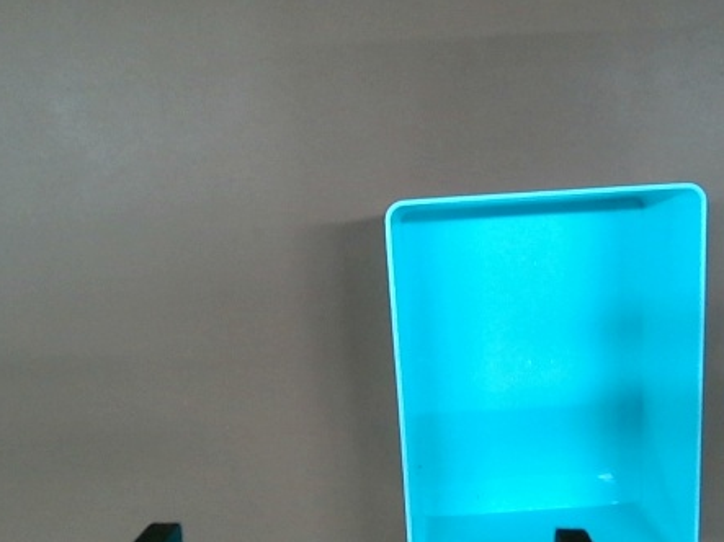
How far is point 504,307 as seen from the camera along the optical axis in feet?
1.896

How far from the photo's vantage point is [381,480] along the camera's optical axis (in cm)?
60.5

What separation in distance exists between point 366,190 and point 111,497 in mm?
388

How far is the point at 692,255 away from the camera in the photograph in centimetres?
46.5

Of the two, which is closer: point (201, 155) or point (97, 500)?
point (201, 155)

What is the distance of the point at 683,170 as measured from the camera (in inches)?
21.81

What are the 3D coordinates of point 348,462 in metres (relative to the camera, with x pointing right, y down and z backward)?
(-0.012, 0.186, -0.605)

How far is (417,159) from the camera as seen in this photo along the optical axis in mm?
569

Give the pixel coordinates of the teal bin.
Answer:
(546, 384)

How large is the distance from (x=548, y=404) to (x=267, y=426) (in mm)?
269

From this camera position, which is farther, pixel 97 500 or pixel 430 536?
pixel 97 500

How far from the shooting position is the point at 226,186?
1.913ft

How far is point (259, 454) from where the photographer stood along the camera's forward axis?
61.0cm

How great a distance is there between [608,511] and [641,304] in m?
0.204

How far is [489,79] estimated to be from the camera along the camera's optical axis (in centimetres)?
55.7

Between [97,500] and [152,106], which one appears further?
[97,500]

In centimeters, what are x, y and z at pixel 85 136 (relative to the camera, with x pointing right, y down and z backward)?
(-24.2, -11.8, -58.6)

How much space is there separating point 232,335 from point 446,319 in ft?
0.655
